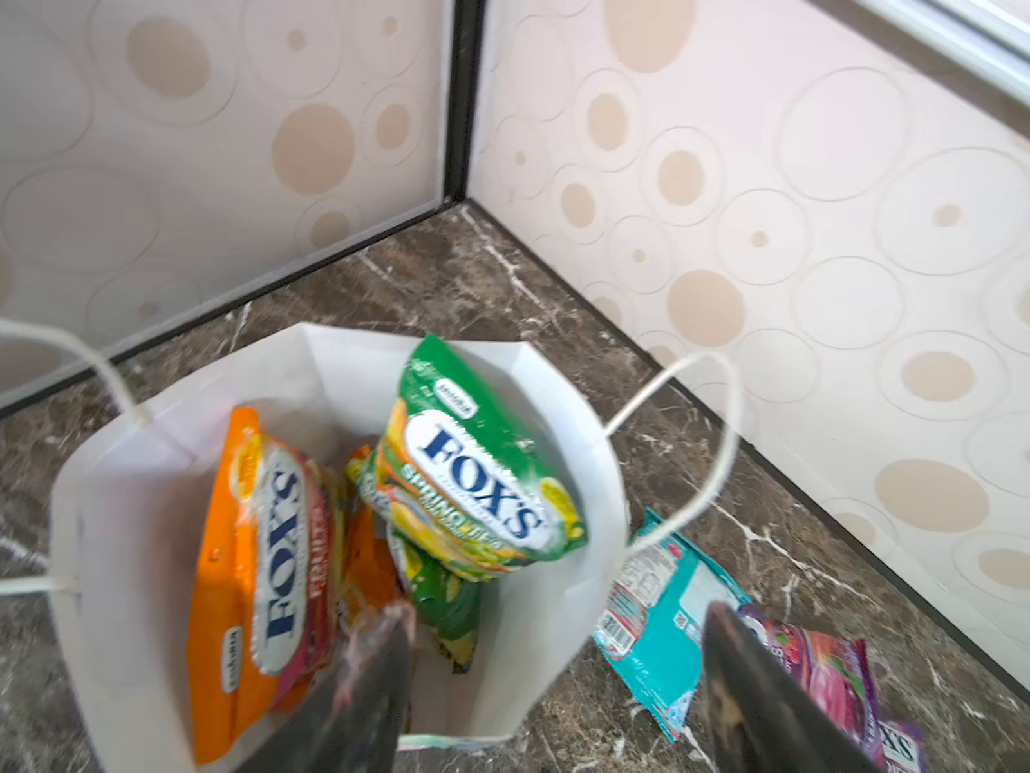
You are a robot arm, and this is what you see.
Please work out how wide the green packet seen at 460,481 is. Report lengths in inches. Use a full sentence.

The estimated width of the green packet seen at 460,481 is 4in.

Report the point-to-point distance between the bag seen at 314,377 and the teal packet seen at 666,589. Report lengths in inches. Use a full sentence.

From the bag seen at 314,377 to the teal packet seen at 666,589 it is 14in.

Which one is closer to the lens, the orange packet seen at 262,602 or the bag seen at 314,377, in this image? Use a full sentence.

Weighing the orange packet seen at 262,602 against the bag seen at 314,377 for camera distance, the nearer is the orange packet.

